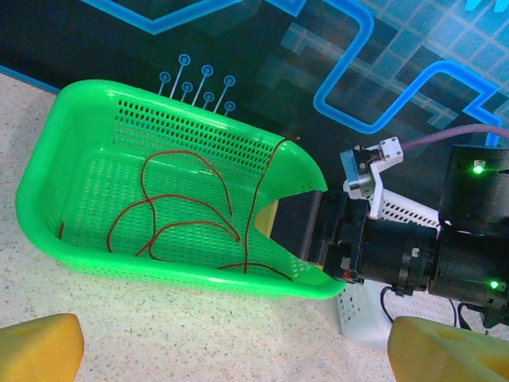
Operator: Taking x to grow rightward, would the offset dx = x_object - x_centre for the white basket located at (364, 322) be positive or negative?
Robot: positive
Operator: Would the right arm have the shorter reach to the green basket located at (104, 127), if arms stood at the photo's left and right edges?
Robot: no
